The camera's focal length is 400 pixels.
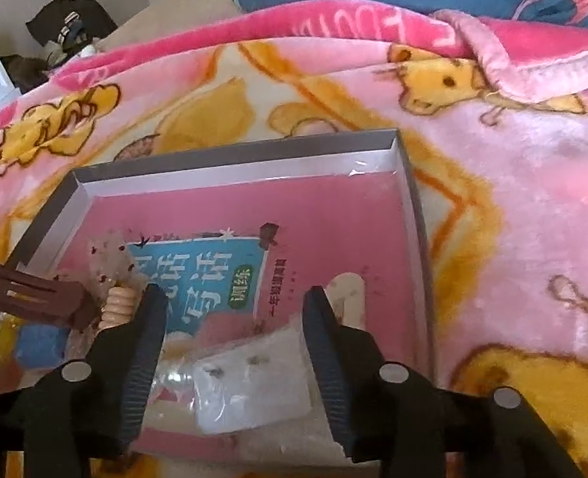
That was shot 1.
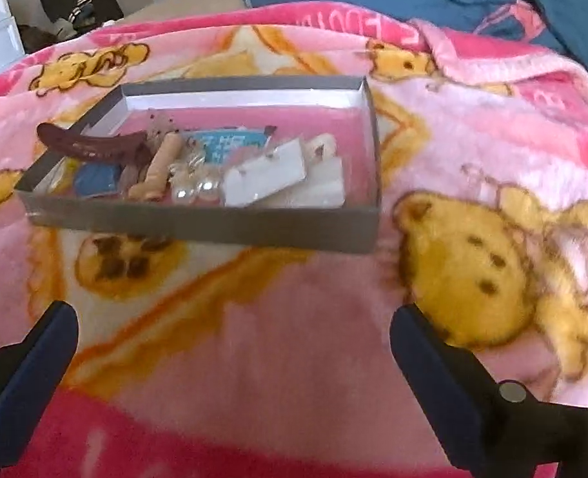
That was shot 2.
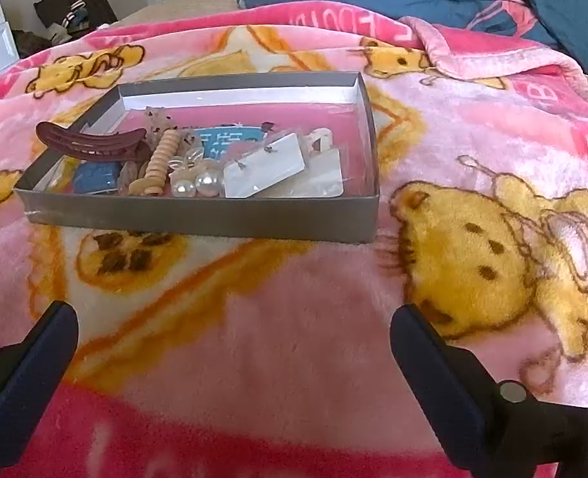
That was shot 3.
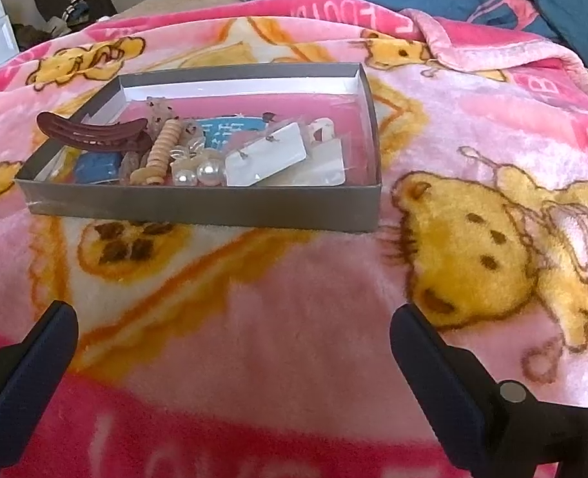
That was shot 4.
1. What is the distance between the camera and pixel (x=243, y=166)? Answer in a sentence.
The camera is 28.6 centimetres from pixel (x=243, y=166).
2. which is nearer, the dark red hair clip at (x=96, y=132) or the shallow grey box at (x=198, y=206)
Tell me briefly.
The shallow grey box, it seems.
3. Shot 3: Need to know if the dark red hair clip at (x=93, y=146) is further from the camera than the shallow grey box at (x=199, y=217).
yes
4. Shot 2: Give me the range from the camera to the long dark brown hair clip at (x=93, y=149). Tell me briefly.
Approximately 31.1 centimetres.
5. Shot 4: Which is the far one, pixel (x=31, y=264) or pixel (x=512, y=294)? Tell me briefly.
Pixel (x=31, y=264).
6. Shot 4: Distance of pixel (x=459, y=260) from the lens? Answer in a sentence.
I'd estimate 24.0 centimetres.
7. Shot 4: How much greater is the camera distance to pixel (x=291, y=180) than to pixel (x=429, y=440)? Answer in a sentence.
Pixel (x=291, y=180) is 10.3 centimetres farther back.
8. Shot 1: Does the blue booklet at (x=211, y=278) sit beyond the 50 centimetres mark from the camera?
no
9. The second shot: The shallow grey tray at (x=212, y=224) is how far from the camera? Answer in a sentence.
I'd estimate 26.8 centimetres.
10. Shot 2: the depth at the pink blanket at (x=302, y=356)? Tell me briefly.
Close to 20.9 centimetres.
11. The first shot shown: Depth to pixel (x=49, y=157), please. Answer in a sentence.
I'd say 43.9 centimetres.
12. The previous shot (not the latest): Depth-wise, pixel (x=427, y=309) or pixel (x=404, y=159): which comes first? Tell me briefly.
pixel (x=427, y=309)
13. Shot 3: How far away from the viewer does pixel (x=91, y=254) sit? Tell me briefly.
About 27.1 centimetres.
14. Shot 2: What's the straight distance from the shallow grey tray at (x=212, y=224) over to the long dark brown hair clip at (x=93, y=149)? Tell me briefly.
Roughly 14.5 centimetres.
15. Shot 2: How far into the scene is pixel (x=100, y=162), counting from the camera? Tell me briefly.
About 31.6 centimetres from the camera.
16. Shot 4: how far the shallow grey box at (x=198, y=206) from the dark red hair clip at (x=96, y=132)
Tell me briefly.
roughly 13.9 centimetres
